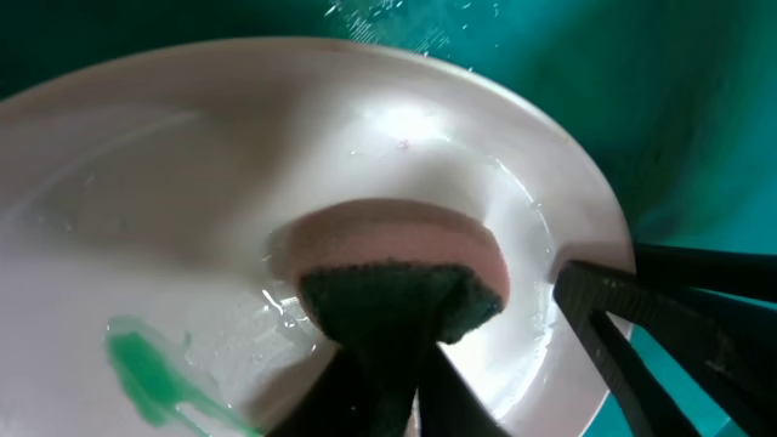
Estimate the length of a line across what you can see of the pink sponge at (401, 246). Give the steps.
True size ≈ 6.2 cm
Edge pixels: (277, 238), (501, 254)
Size in pixels = √((501 - 277)² + (254 - 238)²) = 225 px
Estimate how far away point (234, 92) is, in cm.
7.9
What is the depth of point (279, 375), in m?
0.12
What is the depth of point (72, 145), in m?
0.08
